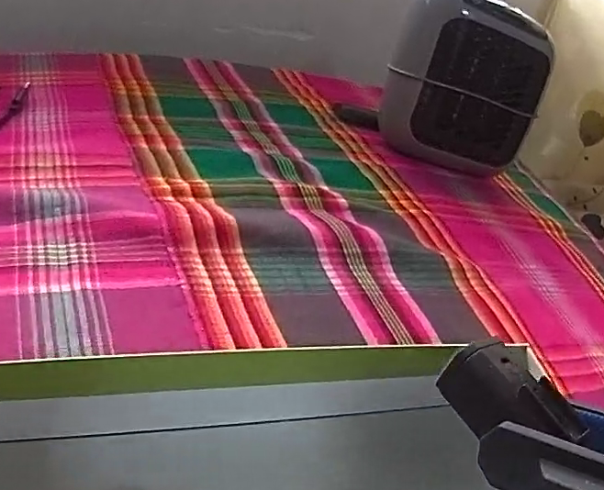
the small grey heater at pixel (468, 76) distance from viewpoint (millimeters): 370
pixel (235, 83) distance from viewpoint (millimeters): 427
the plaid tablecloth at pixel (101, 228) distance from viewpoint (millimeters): 230
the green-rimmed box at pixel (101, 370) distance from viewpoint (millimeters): 136
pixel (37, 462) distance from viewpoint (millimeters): 137
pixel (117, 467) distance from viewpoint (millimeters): 146
